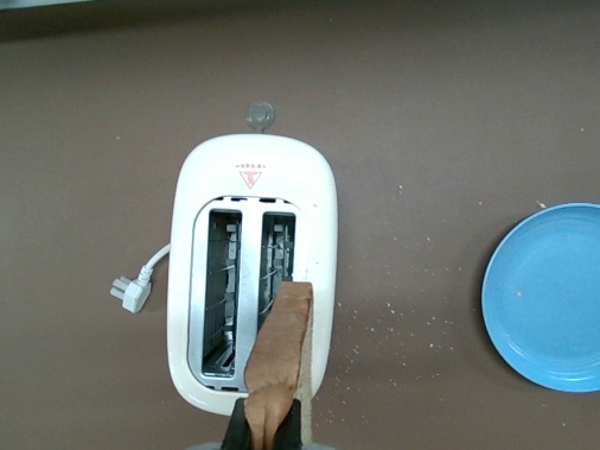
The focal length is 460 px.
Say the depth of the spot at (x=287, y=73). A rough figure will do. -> Its depth is about 518 millimetres.
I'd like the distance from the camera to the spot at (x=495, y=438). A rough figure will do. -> 496 millimetres, roughly.
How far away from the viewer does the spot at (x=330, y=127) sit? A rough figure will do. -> That's 514 millimetres.
